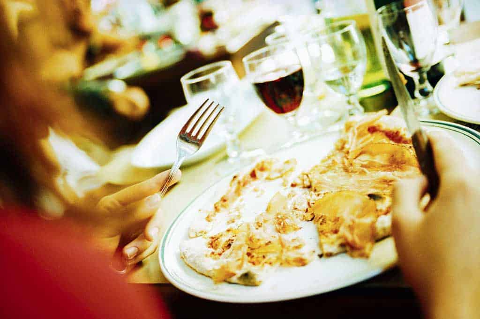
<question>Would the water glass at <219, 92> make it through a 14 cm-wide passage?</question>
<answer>yep</answer>
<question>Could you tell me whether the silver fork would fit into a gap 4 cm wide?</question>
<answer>yep</answer>
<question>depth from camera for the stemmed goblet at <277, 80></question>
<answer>61.3 cm</answer>
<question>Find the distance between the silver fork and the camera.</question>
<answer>58.5 cm</answer>
